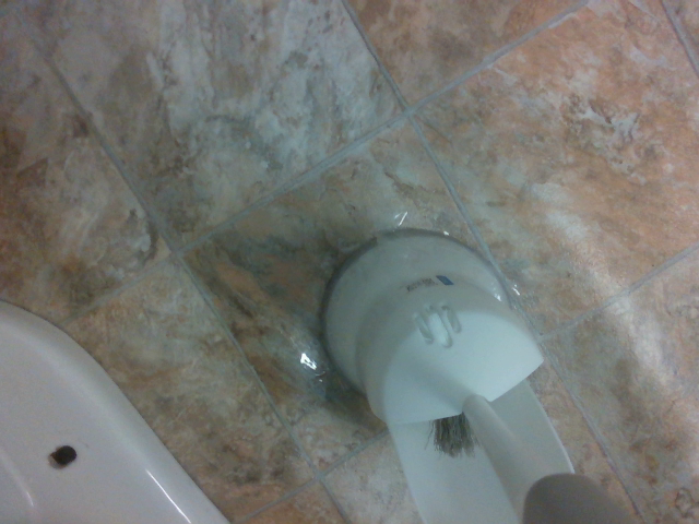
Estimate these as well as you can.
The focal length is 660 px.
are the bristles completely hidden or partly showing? partly showing
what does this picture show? a white toilet brush in its holder on a tiled floor, next to the edge of a white fixture.
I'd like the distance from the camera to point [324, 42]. approximately 45.9 centimetres
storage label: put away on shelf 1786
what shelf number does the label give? shelf 1786
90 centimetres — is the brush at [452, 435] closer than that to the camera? yes
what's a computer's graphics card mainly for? it handles rendering images and video for the display.
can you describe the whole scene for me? it's a view looking down at a floor with mottled brown, tan and grey tiles. a white toilet brush sits in a white holder with something clear and shiny around its base. the curved edge of a white, glossy fixture with a small dark hole shows in the bottom left corner.
